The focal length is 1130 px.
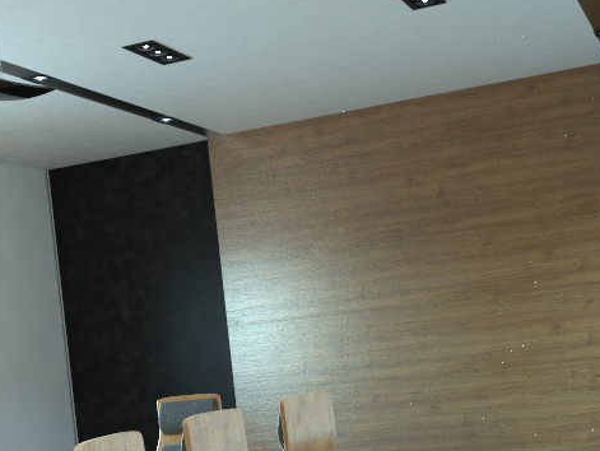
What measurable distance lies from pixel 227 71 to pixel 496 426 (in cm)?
430

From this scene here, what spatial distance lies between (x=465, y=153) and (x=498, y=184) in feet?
1.49

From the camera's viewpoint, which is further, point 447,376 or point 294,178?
point 294,178

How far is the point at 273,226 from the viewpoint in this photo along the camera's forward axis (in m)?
12.0

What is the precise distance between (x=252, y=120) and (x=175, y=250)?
179 centimetres

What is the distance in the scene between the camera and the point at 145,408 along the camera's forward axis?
41.1 ft

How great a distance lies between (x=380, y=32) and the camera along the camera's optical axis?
9053 mm

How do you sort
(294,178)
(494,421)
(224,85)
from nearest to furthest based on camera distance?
(224,85)
(494,421)
(294,178)

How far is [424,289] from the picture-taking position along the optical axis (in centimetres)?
1134

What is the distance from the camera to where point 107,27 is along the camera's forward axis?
26.8 ft

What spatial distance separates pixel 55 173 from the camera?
1315 centimetres

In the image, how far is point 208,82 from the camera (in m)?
10.0

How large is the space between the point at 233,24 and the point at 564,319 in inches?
177

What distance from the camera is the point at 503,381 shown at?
36.0 ft

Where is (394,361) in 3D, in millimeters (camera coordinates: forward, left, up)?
(11400, -959, -1375)

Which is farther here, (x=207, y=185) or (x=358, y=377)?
(x=207, y=185)

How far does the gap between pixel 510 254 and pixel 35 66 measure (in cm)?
483

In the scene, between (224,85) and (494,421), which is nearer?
(224,85)

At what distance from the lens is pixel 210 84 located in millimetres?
10101

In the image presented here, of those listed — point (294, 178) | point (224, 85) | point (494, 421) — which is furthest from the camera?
point (294, 178)

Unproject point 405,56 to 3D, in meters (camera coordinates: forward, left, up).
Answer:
(9.87, -0.90, 1.42)

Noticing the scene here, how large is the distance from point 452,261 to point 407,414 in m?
1.61

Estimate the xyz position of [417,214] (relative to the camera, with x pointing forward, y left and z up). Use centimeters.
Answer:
(1142, -118, 10)
